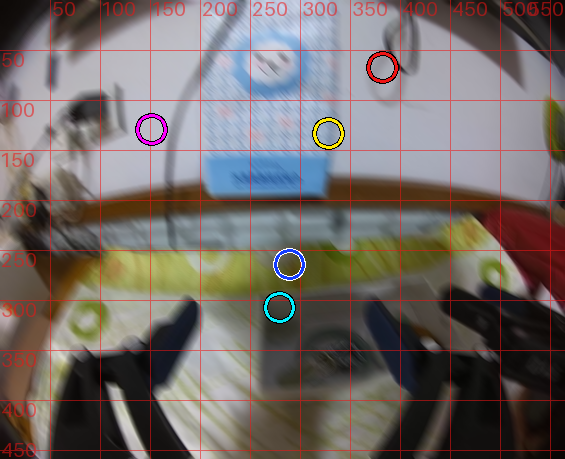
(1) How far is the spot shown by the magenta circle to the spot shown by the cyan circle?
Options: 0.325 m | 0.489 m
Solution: 0.325 m
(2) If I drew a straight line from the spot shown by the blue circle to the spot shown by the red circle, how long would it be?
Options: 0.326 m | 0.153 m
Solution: 0.326 m
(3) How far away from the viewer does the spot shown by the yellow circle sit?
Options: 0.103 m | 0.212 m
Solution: 0.212 m
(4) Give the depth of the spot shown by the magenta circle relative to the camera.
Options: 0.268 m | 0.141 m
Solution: 0.268 m
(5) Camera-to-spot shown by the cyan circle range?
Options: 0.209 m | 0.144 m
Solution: 0.209 m
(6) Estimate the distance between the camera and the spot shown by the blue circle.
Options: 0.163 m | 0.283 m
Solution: 0.283 m
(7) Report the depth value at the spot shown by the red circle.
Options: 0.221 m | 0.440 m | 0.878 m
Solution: 0.221 m
